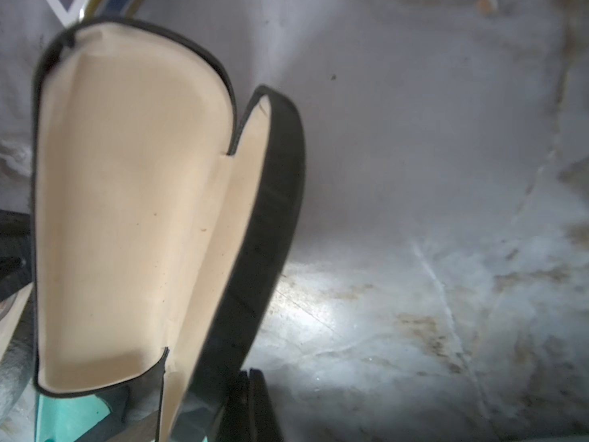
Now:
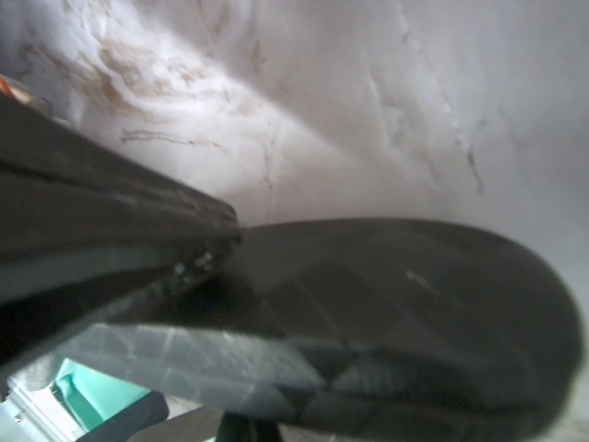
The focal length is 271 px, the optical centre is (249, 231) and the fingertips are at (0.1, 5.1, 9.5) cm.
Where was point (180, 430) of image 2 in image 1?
[127, 439]
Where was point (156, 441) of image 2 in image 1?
out of view
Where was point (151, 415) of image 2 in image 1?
[104, 436]
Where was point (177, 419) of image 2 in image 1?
[125, 430]
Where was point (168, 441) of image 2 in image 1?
out of view
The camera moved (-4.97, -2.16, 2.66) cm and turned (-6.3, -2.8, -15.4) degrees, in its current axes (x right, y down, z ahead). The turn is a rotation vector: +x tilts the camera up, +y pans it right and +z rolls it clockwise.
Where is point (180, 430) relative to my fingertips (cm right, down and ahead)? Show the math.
Same point in image 1: (127, 439)
Lens distortion: small
With the camera's turn undone = (127, 439) rotated by (6.3, 2.8, 15.4) degrees = (108, 358)
Disparity in x = 108 - 180 = -72 px
Pixels from centre = 108 - 249 = -141 px
Depth = (focal length · move right - pixels from centre · move ahead) / disparity = (271 · (-4.97) - (-141) · 2.66) / (-72) = (-1346.87 - (-375.06)) / (-72) = -971.81 / (-72) = 13.5 cm
Right of the camera ≈ -3.4 cm
Down from the camera ≈ 9.2 cm
Offset = (right, down, depth) - fingertips = (-3.4, 9.2, 13.5) - (0.1, 5.1, 9.5) = (-3.5, 4.1, 4.0) cm
If I closed now, would that point be between the fingertips? no
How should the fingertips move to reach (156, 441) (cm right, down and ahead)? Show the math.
Same point in image 1: out of view, so can't triangulate
Depth ≈ 13.0 cm
Right of the camera ≈ -4.5 cm
Down from the camera ≈ 9.4 cm
Offset = (right, down, depth) - fingertips = (-4.5, 9.4, 13.0) - (0.1, 5.1, 9.5) = (-4.6, 4.3, 3.5) cm
If I closed now, would that point be between the fingertips? no
